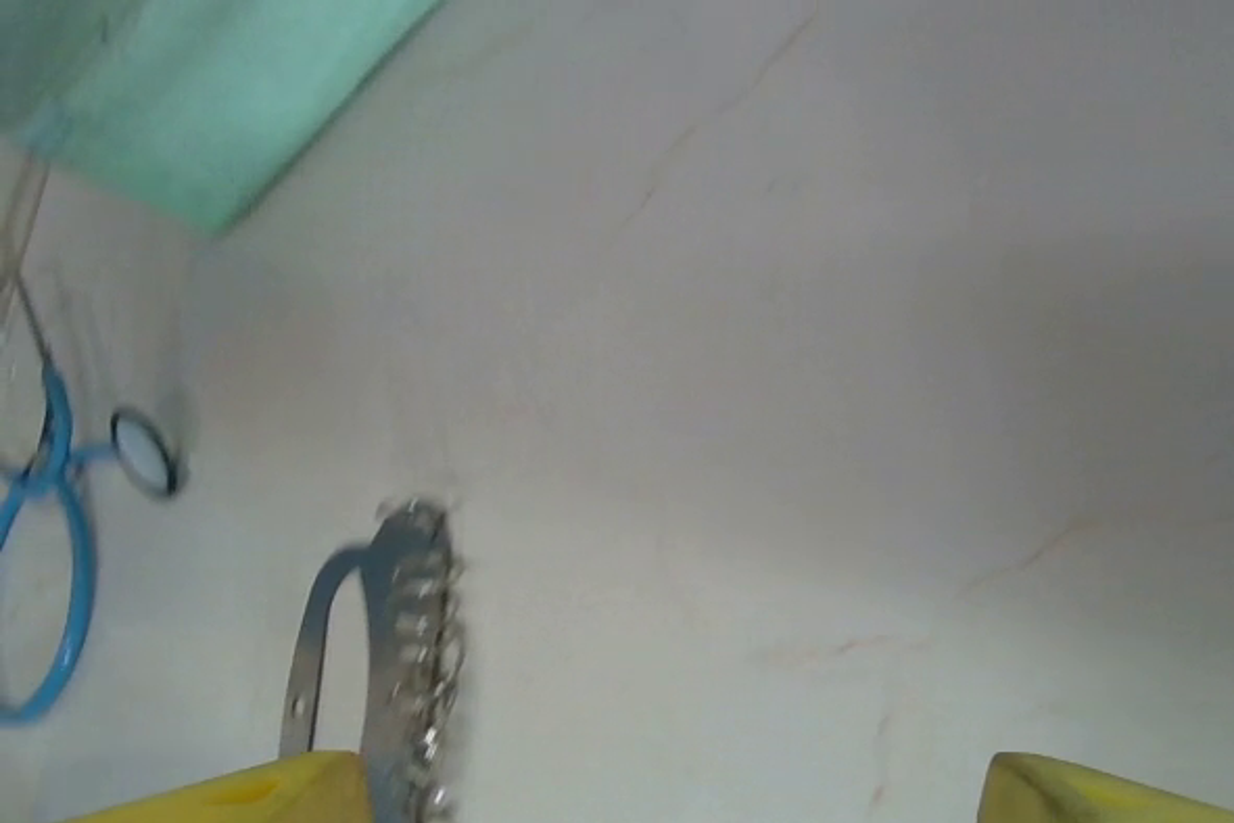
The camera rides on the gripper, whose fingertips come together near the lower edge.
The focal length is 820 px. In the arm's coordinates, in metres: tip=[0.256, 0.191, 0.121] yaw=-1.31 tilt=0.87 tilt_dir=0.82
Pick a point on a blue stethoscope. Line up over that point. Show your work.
Blue stethoscope: at (136, 443)
Where the gripper would land: (933, 751)
Gap right in the picture ~ -0.358 m
Gap up in the picture ~ 0.127 m
Picture right, in the arm's axes = (cos(yaw), sin(yaw)) = (cos(-1.31), sin(-1.31)) = (0.258, -0.966)
Picture up, in the arm's axes = (-sin(yaw), cos(yaw)) = (0.966, 0.258)
Move = gap right * picture right + gap up * picture up = -0.358 * (0.258, -0.966) + 0.127 * (0.966, 0.258) = (0.030, 0.379) m
Target = tip + move = (0.256, 0.191) + (0.030, 0.379) = (0.286, 0.570) m
Length of the move = sqrt(0.030**2 + 0.379**2) = 0.380 m
Already lined up (within 0.02 m)? 0.380 >= 0.02, so no
